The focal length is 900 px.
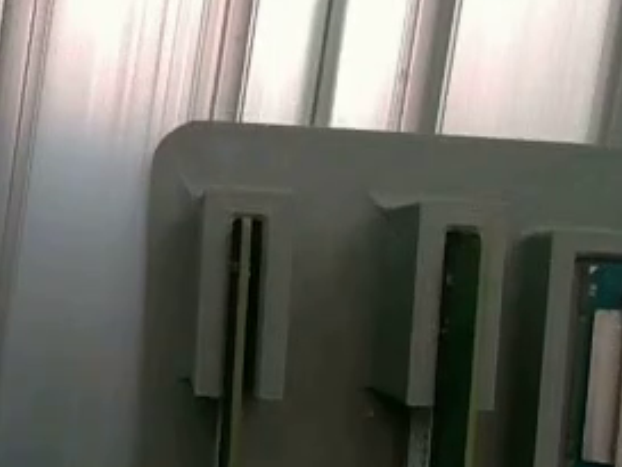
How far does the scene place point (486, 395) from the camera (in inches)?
6.15

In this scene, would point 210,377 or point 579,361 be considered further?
point 579,361

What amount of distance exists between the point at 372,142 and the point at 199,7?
43 mm

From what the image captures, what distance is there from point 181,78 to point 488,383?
0.270 feet

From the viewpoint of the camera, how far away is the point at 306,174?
0.177m

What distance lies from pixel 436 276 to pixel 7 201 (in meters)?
0.084

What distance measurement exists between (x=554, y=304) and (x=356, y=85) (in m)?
0.057

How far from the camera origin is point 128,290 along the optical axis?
0.175m

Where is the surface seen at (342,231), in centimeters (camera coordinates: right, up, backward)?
(0.6, 0.0, -17.7)

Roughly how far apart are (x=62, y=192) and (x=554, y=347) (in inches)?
3.85

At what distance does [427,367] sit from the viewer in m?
0.156

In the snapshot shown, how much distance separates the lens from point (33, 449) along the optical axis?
0.171 meters

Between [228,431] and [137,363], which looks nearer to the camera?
[228,431]

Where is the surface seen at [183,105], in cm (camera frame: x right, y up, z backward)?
(-2.6, 2.5, -17.9)

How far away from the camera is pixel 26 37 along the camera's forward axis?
176 mm

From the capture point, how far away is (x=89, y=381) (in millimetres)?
173

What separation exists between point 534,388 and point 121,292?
0.081m

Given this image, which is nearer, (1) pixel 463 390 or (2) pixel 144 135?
(1) pixel 463 390

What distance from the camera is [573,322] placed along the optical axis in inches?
6.81

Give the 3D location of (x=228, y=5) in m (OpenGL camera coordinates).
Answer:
(-0.017, 0.045, -0.183)

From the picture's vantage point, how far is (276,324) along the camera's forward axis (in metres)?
0.152
